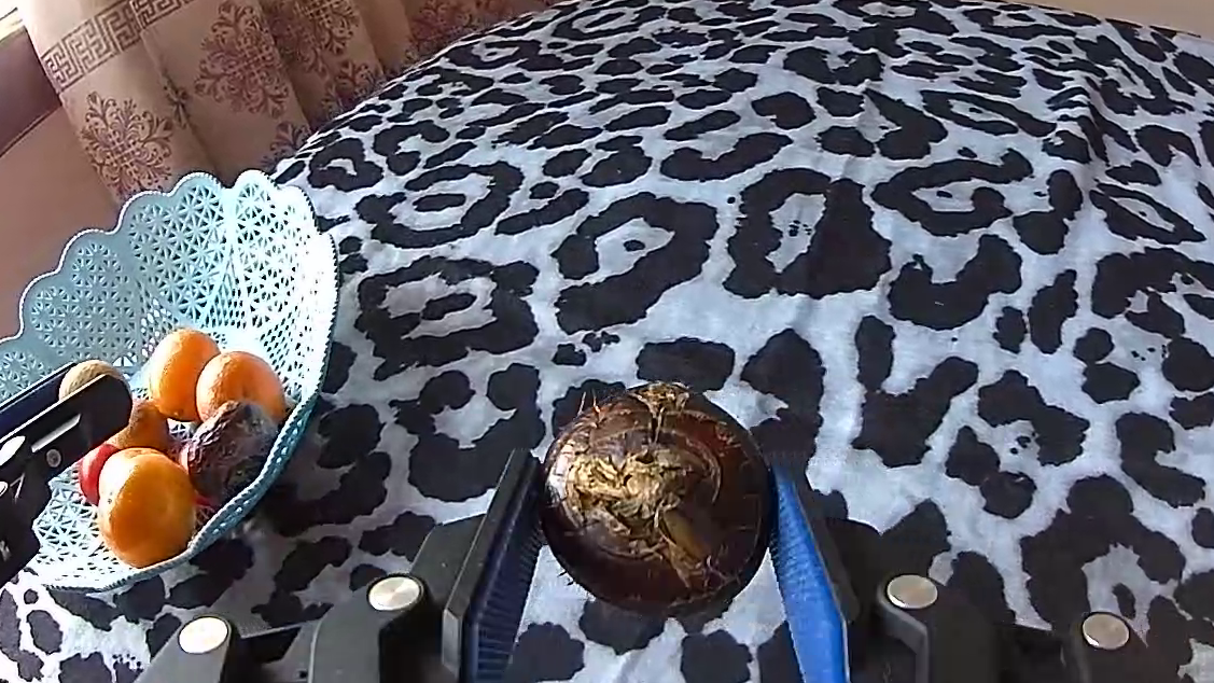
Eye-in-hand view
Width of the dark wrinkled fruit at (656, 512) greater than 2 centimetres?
yes
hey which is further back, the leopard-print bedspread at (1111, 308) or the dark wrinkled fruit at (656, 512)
the leopard-print bedspread
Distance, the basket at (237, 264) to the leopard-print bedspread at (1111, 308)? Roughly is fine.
39 centimetres
